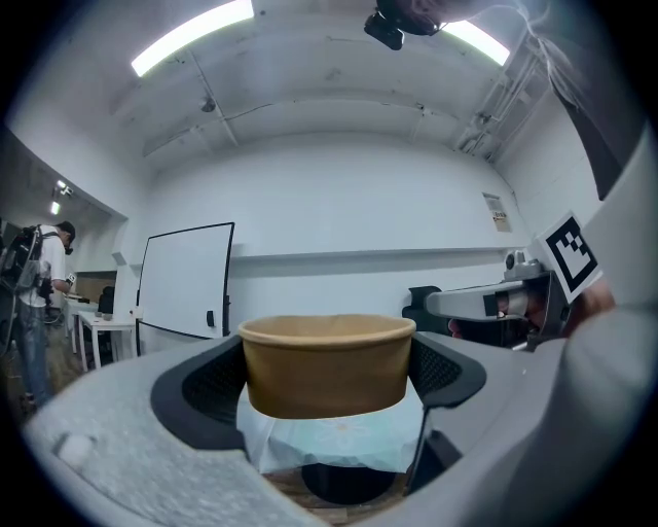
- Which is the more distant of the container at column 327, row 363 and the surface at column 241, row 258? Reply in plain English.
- Of the container at column 327, row 363 and the surface at column 241, row 258, the one with the larger depth is the surface at column 241, row 258.
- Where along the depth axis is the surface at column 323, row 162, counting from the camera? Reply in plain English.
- The depth of the surface at column 323, row 162 is 1.50 meters.
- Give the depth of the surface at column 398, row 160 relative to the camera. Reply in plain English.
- The distance between the camera and the surface at column 398, row 160 comes out to 1.53 meters.
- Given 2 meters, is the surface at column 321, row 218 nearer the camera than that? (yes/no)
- Yes.
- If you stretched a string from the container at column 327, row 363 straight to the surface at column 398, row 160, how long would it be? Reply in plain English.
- Between the container at column 327, row 363 and the surface at column 398, row 160, the distance is 2.09 meters.
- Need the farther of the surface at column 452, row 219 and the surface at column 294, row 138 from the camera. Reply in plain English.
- Of the surface at column 452, row 219 and the surface at column 294, row 138, the camera is farther from the surface at column 294, row 138.
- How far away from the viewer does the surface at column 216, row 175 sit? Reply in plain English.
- The z-distance from the camera to the surface at column 216, row 175 is 1.50 meters.
